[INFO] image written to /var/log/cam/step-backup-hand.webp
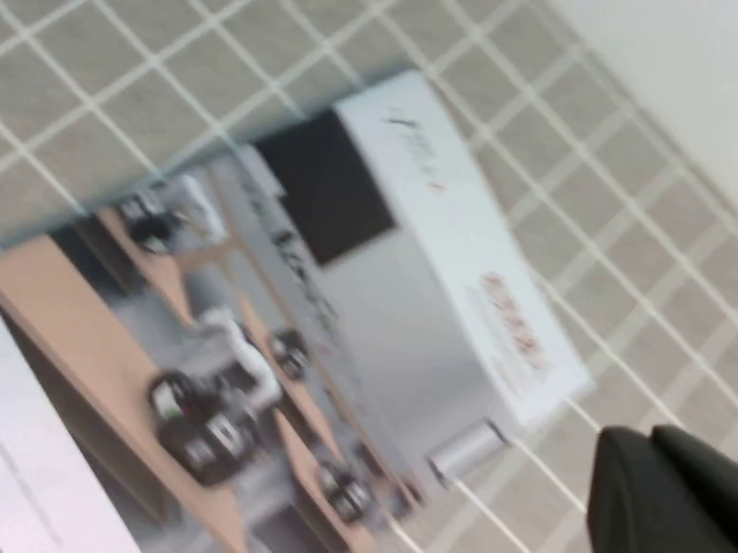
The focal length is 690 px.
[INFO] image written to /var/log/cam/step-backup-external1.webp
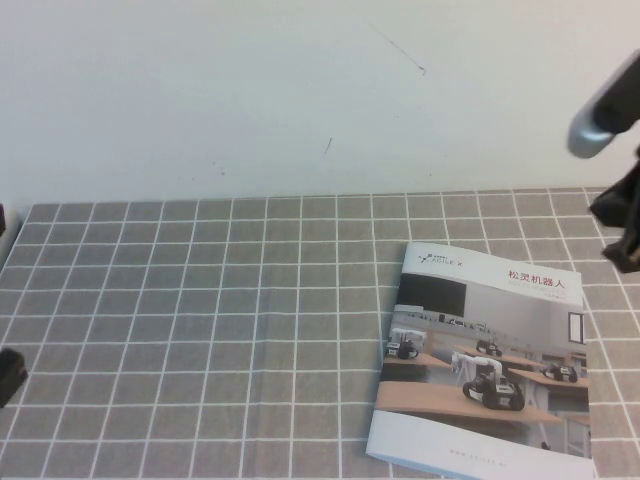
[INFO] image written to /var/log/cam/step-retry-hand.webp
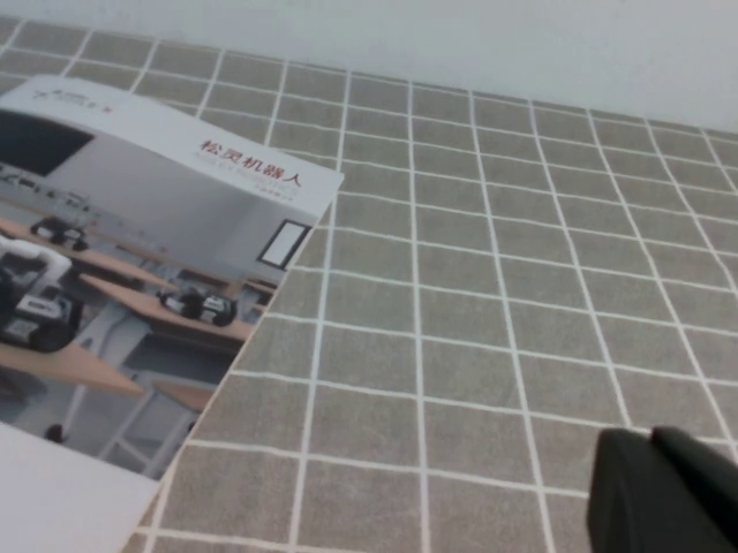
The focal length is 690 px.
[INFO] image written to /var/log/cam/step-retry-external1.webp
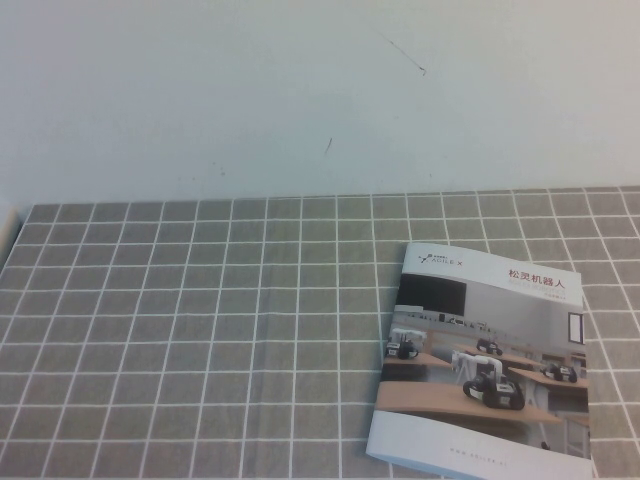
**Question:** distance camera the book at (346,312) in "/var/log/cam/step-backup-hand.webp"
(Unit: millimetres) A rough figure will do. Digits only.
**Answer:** 355

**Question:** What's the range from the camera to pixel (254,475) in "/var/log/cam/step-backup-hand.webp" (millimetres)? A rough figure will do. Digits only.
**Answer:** 331

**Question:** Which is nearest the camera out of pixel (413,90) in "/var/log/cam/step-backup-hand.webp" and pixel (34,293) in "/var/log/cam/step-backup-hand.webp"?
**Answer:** pixel (34,293) in "/var/log/cam/step-backup-hand.webp"

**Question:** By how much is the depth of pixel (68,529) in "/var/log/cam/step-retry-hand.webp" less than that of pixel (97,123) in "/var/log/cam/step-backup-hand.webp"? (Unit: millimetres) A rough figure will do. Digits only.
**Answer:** 116

